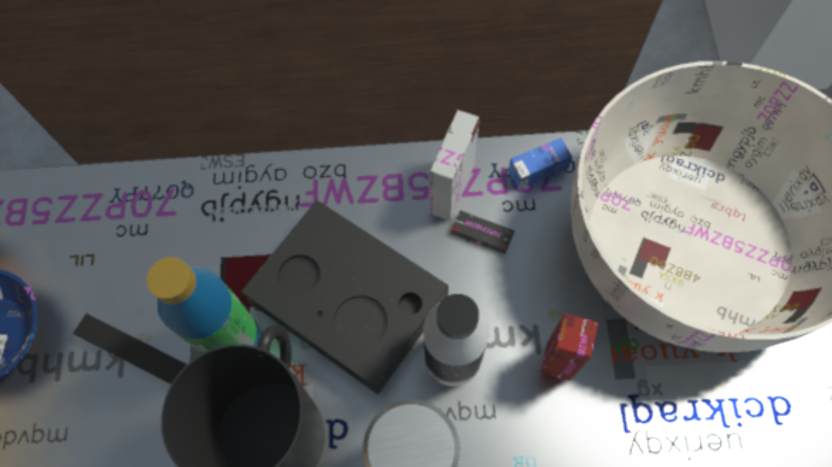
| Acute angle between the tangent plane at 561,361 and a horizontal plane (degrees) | 90 |
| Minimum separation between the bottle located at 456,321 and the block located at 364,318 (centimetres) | 1 |
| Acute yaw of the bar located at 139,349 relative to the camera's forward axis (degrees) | 61 |
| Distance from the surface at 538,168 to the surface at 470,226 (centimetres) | 8 |
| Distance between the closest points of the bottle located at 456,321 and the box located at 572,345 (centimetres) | 5 |
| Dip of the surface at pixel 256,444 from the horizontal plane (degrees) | 0 |
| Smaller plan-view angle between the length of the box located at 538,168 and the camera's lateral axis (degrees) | 24 |
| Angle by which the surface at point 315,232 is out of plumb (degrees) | 90 |
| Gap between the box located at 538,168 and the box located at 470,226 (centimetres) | 4 |
